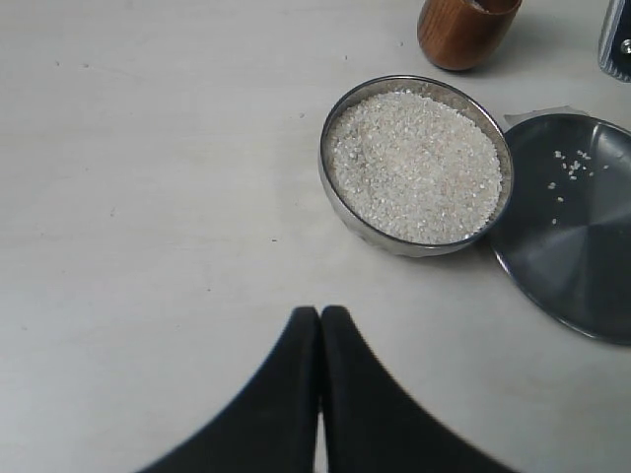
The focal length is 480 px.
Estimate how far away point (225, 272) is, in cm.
35.2
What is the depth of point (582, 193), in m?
0.409
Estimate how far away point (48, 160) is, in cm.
36.9
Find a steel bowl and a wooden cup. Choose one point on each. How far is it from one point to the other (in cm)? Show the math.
Steel bowl: pixel (441, 93), depth ≈ 37.0 cm
Wooden cup: pixel (460, 32), depth ≈ 40.4 cm
Difference across the image ≈ 6.4 cm
Depth difference = 40.4 − 37.0 = 3.4 cm
Distance = √(difference across the image² + depth difference²) = √(6.4² + 3.4²) = 7.2 cm
